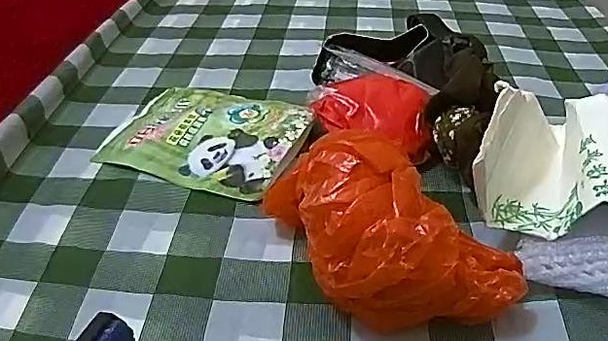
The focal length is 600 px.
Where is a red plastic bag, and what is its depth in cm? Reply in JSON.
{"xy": [378, 104], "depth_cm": 34.0}
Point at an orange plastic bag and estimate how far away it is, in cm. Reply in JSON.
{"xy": [395, 261], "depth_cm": 20.4}
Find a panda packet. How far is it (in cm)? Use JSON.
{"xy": [228, 143], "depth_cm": 33.8}
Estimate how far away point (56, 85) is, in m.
0.37
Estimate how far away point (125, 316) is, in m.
0.24
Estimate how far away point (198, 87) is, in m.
0.41
